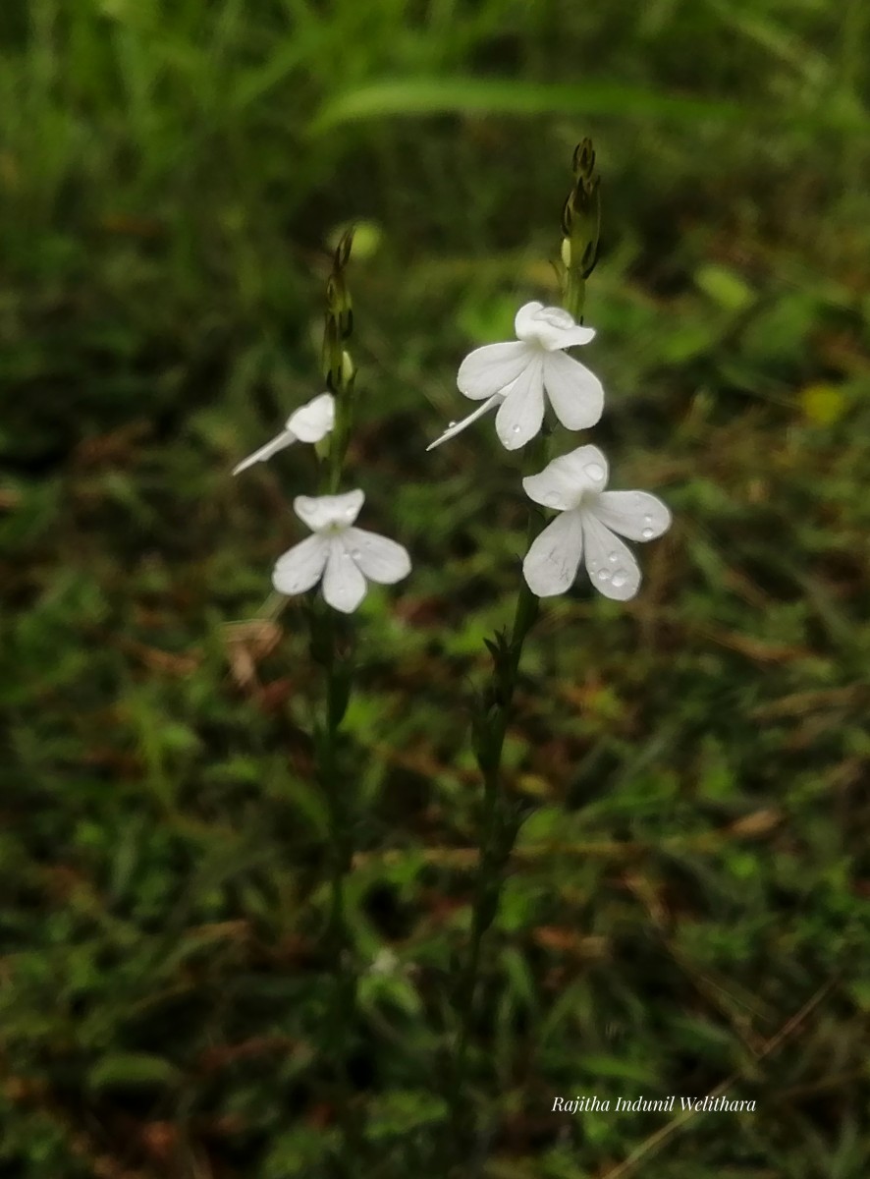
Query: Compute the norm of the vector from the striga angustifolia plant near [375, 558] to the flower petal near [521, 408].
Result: 2.0 cm.
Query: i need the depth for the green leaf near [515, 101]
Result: 23.6 cm.
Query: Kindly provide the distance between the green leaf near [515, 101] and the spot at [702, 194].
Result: 6.5 cm.
